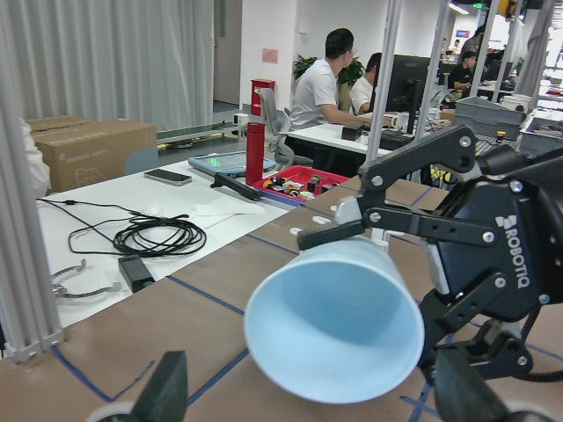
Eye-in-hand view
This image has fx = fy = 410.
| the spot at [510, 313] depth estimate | 24 centimeters |
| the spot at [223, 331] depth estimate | 64 centimeters |
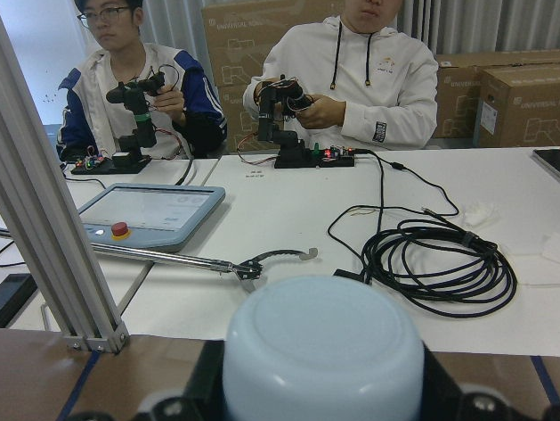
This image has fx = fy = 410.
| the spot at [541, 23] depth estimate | 275 centimeters |
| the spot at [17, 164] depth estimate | 35 centimeters |
